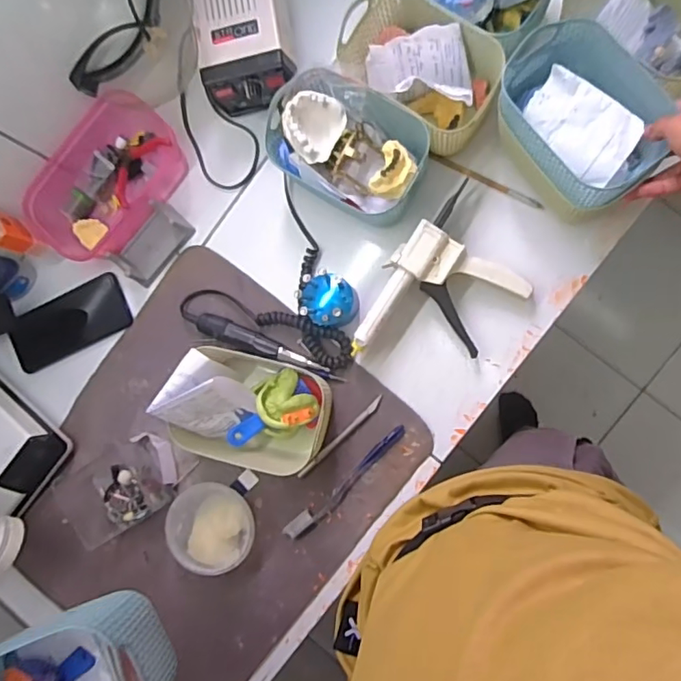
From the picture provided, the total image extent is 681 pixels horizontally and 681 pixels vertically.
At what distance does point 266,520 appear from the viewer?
0.663m

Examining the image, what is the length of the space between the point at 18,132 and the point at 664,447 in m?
1.386

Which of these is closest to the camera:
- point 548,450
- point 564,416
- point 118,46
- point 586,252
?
point 548,450

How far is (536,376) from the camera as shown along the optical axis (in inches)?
51.81

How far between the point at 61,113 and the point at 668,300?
1.237 metres

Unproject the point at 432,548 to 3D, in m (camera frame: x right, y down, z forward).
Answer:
(0.076, 0.171, 0.428)

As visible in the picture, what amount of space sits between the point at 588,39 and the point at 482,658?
56.0 cm

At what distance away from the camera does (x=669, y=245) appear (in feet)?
3.982

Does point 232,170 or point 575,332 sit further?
point 575,332

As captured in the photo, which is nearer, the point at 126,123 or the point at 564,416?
the point at 126,123

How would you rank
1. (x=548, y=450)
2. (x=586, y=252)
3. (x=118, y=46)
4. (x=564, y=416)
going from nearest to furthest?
(x=548, y=450)
(x=586, y=252)
(x=118, y=46)
(x=564, y=416)

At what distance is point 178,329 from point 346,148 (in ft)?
1.005

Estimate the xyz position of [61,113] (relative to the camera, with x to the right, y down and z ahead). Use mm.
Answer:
(-321, -261, 692)

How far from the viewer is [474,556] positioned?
14.42 inches

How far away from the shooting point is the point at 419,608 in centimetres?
35.0

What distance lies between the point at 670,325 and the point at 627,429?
28.1cm

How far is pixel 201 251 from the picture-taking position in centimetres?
72.1

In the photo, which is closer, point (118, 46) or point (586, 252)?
point (586, 252)

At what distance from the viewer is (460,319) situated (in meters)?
0.623

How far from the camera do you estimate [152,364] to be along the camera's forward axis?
0.719 metres

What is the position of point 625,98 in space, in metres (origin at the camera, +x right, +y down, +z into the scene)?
(0.287, -0.241, 0.541)

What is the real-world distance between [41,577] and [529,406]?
1061mm

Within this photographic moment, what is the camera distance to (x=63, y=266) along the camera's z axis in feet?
2.597
